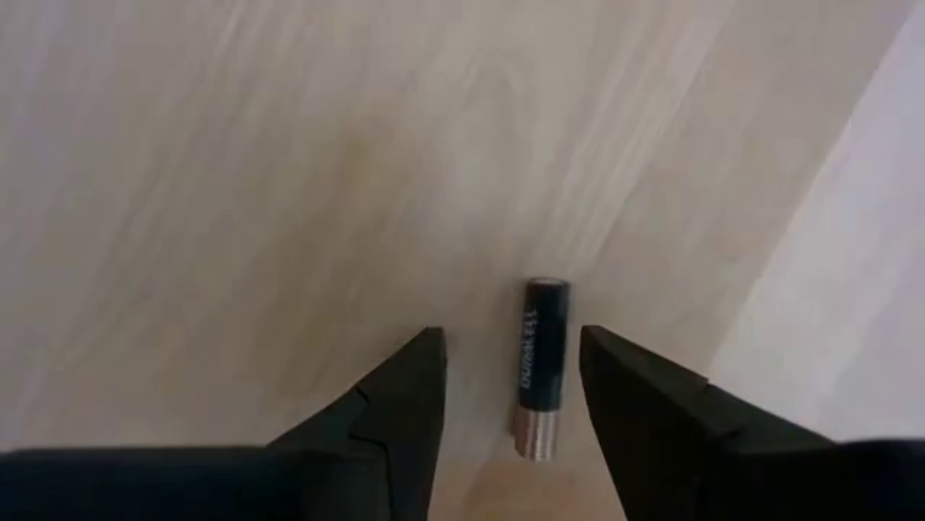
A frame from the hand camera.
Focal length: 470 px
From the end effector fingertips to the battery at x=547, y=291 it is 1.9 centimetres.
